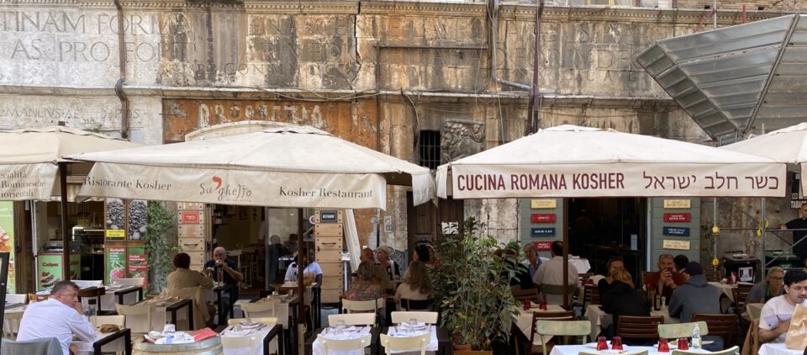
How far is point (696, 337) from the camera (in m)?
5.867
